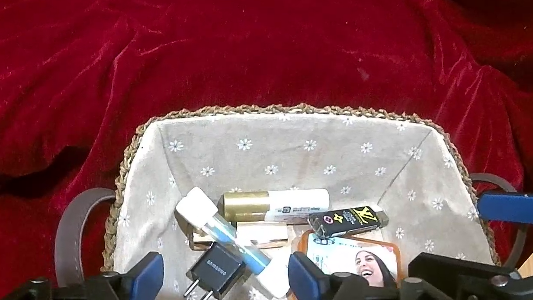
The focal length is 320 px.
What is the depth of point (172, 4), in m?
0.24
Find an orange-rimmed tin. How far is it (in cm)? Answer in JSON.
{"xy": [352, 254], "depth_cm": 22.4}
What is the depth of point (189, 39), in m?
0.21
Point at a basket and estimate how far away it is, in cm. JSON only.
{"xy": [123, 179], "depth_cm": 17.2}
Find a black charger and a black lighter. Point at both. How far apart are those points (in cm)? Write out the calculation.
Black charger: at (216, 272), depth ~ 20.9 cm
Black lighter: at (348, 220), depth ~ 23.6 cm
Gap in the image plane ~ 10.4 cm
Depth gap = 23.6 - 20.9 = 2.7 cm
Distance = sqrt(gap in the image plane**2 + depth gap**2) = sqrt(10.4**2 + 2.7**2) = 10.7 cm
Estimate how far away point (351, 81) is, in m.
0.23
